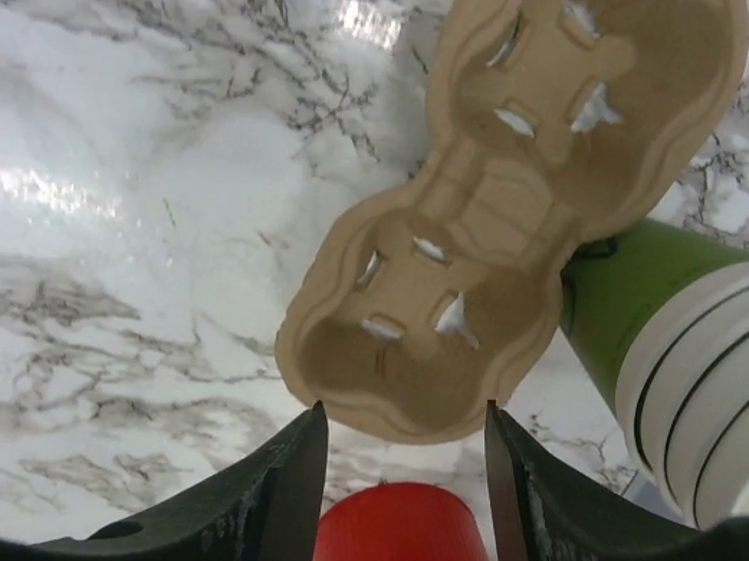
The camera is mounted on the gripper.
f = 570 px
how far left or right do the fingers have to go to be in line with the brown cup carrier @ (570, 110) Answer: 6.7 cm to the right
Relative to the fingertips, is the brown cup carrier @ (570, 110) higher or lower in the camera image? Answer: Higher
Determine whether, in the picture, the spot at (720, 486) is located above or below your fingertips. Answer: Below
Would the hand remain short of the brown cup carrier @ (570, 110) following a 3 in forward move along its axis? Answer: Yes
